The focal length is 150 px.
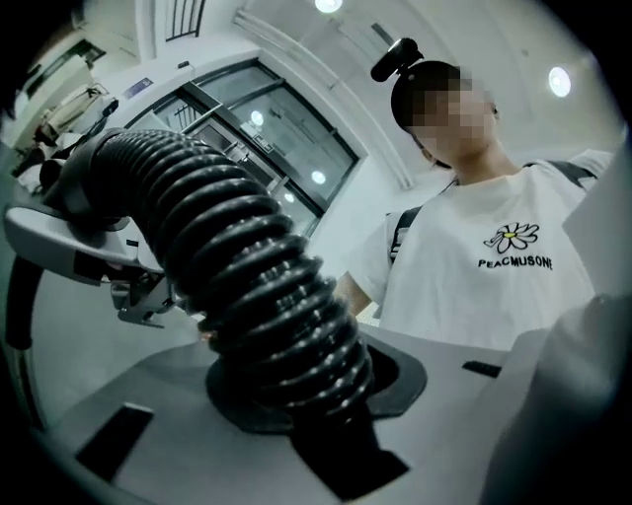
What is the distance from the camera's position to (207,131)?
5.489 feet

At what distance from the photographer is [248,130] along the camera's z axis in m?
1.92

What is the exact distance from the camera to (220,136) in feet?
5.88

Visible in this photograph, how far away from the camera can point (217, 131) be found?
1.75 m

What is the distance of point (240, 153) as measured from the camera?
1982mm

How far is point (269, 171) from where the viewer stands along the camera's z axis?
225.0 centimetres

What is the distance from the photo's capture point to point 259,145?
6.719 ft
